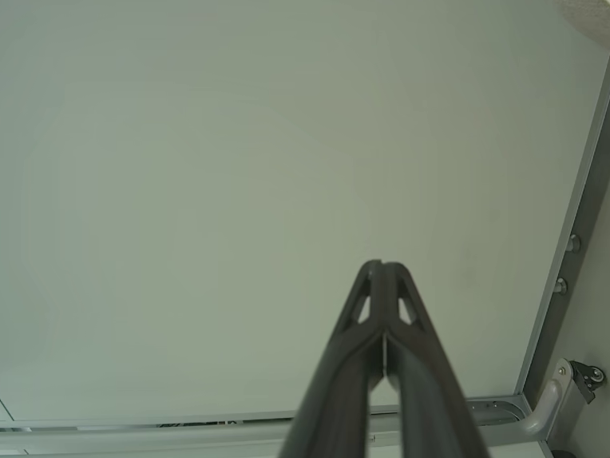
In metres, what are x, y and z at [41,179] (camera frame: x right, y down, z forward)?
(-0.404, -0.076, 0.670)

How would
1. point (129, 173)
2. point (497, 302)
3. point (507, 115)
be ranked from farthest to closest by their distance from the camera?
1. point (497, 302)
2. point (129, 173)
3. point (507, 115)

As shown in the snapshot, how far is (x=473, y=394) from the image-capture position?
2.792 ft

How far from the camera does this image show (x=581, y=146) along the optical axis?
578 mm

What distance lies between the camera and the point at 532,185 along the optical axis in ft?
2.023

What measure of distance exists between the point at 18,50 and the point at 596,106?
848 mm

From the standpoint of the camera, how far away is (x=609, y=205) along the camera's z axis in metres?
0.619

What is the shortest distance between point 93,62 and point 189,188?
0.211 metres

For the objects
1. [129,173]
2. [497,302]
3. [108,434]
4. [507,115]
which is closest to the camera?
[507,115]

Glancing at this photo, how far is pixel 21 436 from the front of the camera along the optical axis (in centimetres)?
85.1

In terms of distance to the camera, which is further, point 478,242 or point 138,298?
point 138,298

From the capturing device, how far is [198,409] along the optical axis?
2.954 feet

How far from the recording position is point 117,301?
2.530ft

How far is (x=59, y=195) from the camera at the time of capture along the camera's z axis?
0.680m

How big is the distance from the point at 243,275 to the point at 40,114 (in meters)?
0.384

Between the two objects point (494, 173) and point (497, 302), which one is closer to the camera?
point (494, 173)

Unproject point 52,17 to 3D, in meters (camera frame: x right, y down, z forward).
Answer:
(-0.332, -0.280, 0.570)

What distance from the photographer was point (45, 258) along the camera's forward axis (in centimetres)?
73.6

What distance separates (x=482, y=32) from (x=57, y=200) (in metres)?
0.700

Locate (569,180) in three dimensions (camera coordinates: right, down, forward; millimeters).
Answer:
(454, -85, 606)

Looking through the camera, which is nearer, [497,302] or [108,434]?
[497,302]

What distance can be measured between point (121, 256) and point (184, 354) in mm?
238

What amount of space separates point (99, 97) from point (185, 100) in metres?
0.120
